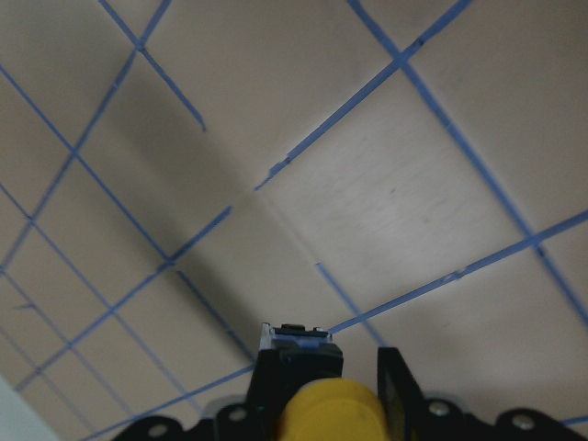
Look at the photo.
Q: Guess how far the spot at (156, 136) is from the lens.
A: 59.0 cm
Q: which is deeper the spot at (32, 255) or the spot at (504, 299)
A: The spot at (32, 255)
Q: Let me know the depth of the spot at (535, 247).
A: 45.2 cm
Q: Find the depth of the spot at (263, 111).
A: 51.4 cm
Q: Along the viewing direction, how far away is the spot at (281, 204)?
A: 55.7 cm
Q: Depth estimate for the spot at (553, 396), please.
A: 51.5 cm
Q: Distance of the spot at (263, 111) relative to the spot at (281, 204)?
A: 12.0 cm
